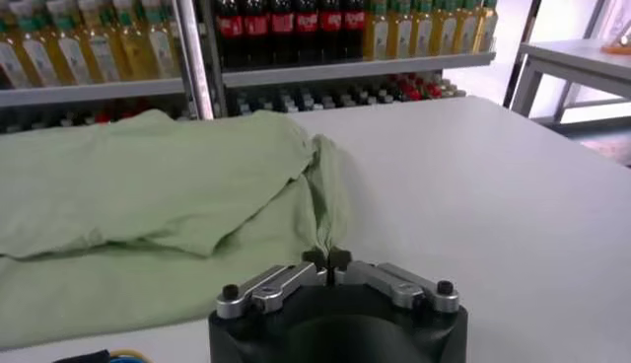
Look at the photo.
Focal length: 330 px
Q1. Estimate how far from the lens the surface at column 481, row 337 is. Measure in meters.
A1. around 0.193 meters

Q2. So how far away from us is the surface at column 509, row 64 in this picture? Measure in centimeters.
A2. around 164.6 centimeters

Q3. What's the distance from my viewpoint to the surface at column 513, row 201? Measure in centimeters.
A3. around 30.3 centimeters

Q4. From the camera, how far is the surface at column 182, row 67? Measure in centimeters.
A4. around 80.1 centimeters

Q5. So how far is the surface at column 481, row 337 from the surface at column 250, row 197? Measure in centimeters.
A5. around 20.5 centimeters

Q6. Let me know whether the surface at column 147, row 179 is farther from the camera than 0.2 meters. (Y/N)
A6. Y

